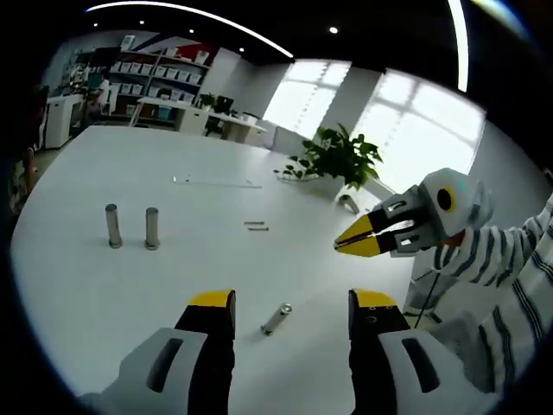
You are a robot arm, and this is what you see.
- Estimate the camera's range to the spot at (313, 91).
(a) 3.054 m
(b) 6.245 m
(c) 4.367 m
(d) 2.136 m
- (a) 3.054 m
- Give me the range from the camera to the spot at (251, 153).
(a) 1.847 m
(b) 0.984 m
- (b) 0.984 m
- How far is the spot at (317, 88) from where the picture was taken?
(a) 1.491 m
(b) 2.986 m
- (b) 2.986 m
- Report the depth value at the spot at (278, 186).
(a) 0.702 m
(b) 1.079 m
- (a) 0.702 m
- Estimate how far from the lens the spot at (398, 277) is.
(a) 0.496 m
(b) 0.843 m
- (a) 0.496 m
